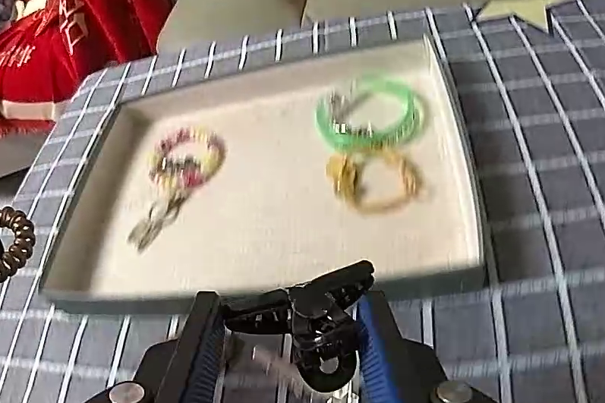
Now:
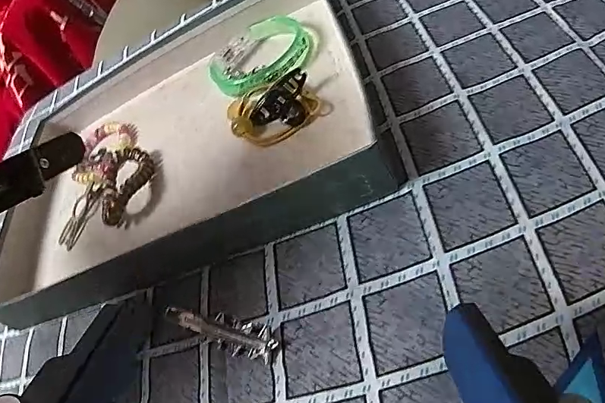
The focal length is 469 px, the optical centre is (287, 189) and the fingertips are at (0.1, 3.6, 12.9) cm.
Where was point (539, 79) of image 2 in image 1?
out of view
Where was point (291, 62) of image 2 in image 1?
[398, 132]
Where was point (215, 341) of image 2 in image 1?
[296, 387]
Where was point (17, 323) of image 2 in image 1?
[68, 307]
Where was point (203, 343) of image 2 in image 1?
[282, 387]
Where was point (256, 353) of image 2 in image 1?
out of view
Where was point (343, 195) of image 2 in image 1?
[437, 287]
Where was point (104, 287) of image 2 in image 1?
[179, 301]
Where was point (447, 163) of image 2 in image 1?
[523, 278]
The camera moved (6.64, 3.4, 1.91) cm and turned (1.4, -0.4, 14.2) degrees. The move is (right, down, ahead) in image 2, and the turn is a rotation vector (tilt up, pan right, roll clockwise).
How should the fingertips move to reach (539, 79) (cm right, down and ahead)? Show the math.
In image 1: out of view, so can't triangulate
Estimated depth ≈ 21.2 cm
Right of the camera ≈ 13.0 cm
Down from the camera ≈ -5.7 cm
Offset = (right, down, depth) − fingertips = (13.0, -5.7, 21.2) − (0.1, 3.6, 12.9) = (12.9, -9.3, 8.3) cm
Would the fingertips close on that exact spot? no
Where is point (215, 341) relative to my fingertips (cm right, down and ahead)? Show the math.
In image 1: (296, 387)
Lens distortion: large, but it has little effect on this depth
Without the rotation = (296, 387) rotated by (-1.4, 0.4, -14.2) degrees = (350, 392)
Parallax in x = 350 − 215 = 135 px
Pixels from centre = 350 − 287 = 63 px
Depth = (focal length × move right − pixels from centre × move ahead) / parallax = (469 × 6.64 − 63 × 1.91) / 135 = (3114.16 − 120.33) / 135 = 2993.83 / 135 = 22.2 cm
Right of the camera ≈ -3.5 cm
Down from the camera ≈ 7.5 cm
Offset = (right, down, depth) − fingertips = (-3.5, 7.5, 22.2) − (0.1, 3.6, 12.9) = (-3.6, 3.9, 9.3) cm
Would the fingertips close on that exact spot? no
